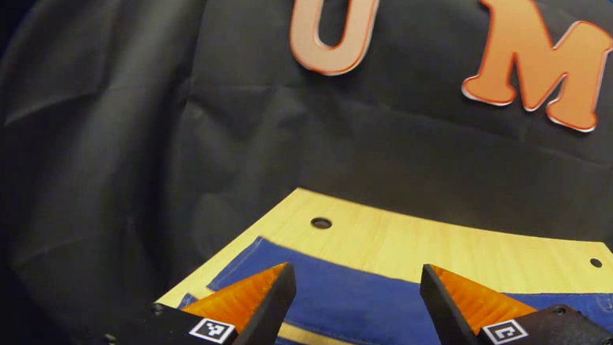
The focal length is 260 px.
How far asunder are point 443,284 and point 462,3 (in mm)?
597

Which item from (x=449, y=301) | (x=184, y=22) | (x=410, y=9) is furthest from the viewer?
(x=184, y=22)

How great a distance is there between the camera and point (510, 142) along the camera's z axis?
441mm

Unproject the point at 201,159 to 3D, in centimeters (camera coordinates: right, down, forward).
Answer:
(-36.3, -4.4, 81.7)

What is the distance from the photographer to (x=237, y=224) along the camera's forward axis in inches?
35.31

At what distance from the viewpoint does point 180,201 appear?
2.763 ft

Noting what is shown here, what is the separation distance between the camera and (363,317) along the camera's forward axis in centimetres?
34.9

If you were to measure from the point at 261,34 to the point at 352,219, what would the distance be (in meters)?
0.623

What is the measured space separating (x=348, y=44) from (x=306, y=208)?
0.490m

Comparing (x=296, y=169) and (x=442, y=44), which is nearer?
(x=442, y=44)

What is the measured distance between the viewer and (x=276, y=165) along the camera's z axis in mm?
809

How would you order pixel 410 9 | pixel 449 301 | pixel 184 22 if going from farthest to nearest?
pixel 184 22
pixel 410 9
pixel 449 301

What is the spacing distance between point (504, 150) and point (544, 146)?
11.5 cm

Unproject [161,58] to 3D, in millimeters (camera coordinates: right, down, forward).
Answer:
(-425, -340, 557)

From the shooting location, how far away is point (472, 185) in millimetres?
543

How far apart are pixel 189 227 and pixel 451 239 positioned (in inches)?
34.39

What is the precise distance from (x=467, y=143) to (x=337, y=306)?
1.601ft

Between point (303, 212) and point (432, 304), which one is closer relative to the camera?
point (432, 304)

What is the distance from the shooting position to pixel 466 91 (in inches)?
17.52

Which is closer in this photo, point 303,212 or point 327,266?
point 327,266

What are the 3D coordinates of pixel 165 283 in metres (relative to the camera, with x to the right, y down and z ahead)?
(-0.629, 0.526, 0.858)

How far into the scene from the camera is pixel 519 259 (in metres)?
0.422

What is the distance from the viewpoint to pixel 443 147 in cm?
53.6
